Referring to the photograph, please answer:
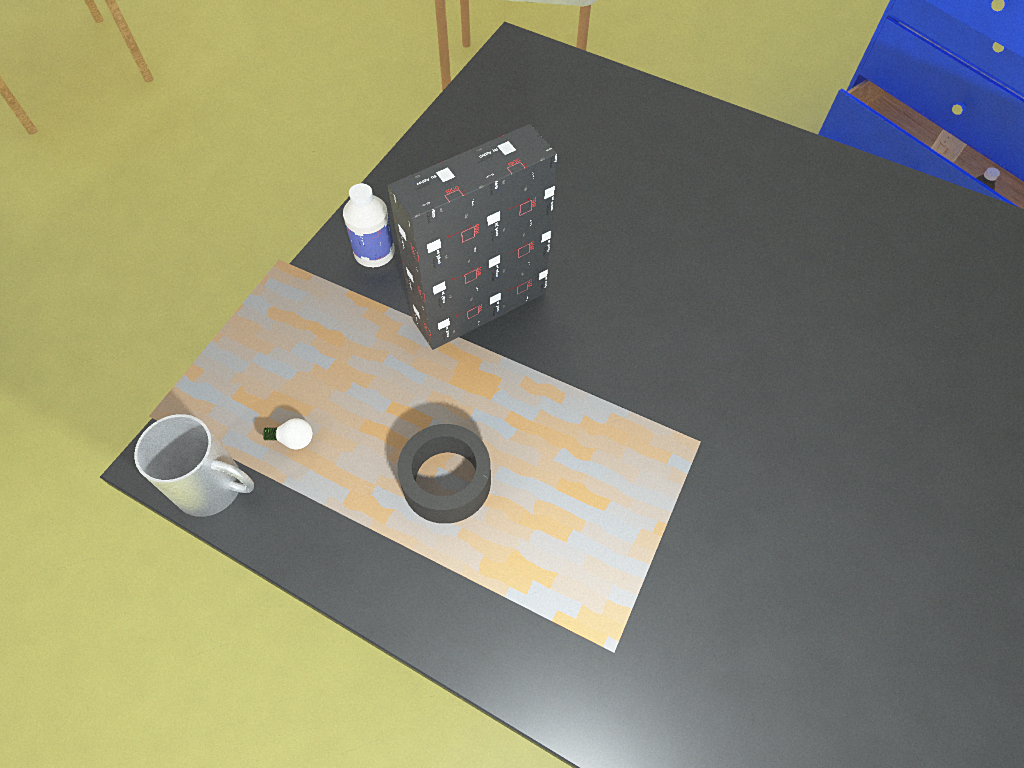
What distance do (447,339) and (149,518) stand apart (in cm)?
105.3

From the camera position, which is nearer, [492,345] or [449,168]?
[449,168]

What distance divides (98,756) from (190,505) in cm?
92.8

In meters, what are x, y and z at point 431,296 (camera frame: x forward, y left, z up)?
(0.906, 0.098, 0.107)

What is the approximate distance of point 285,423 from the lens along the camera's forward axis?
2.998ft

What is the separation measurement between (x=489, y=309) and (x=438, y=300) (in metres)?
0.103

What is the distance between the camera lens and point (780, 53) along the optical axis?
2.480 m

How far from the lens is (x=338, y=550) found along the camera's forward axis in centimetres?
87.1

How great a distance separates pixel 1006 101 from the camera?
1.670 m

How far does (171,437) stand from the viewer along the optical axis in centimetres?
86.2

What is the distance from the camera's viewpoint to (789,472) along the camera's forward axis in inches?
36.41

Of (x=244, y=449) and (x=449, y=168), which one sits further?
(x=244, y=449)

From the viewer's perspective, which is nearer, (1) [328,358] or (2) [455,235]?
(2) [455,235]

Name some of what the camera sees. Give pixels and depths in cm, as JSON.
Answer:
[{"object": "box", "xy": [476, 233], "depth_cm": 85.8}, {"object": "bulb", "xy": [290, 433], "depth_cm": 90.3}]

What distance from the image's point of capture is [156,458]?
2.806ft

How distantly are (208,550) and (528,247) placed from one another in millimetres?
1120

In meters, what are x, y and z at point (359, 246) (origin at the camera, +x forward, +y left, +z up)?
(1.038, 0.213, 0.192)

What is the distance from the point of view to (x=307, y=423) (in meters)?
0.921
